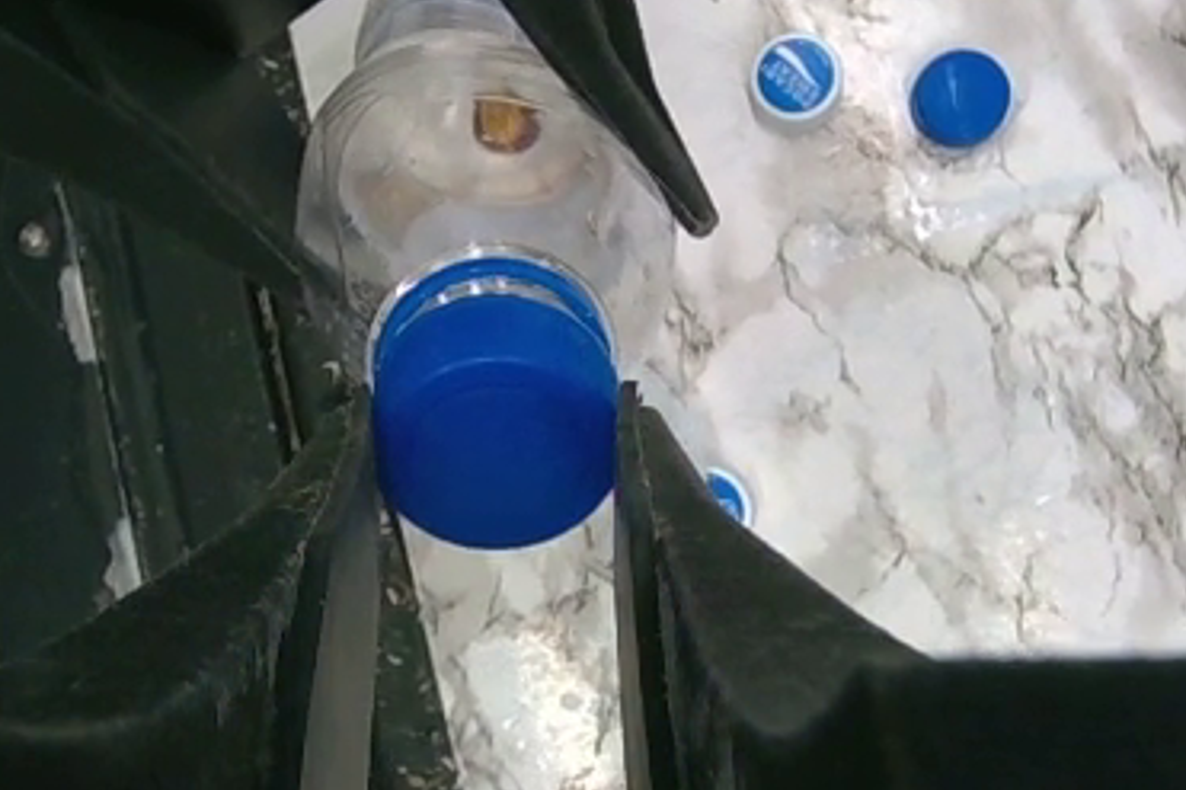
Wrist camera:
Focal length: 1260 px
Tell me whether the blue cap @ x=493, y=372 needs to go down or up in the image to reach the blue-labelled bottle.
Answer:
Up.
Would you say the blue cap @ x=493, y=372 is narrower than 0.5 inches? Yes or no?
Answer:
No.
